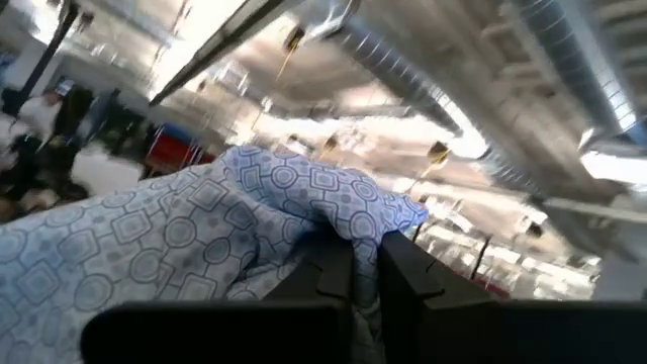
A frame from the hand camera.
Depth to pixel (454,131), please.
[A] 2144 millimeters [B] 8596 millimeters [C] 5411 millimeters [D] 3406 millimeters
[D] 3406 millimeters

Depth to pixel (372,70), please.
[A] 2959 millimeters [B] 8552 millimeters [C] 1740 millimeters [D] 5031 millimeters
[A] 2959 millimeters

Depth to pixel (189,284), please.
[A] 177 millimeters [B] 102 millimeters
[B] 102 millimeters

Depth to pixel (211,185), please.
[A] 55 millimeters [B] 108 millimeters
[B] 108 millimeters

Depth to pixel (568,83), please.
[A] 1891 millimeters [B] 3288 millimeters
[A] 1891 millimeters

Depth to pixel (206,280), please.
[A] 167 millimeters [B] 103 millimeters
[B] 103 millimeters

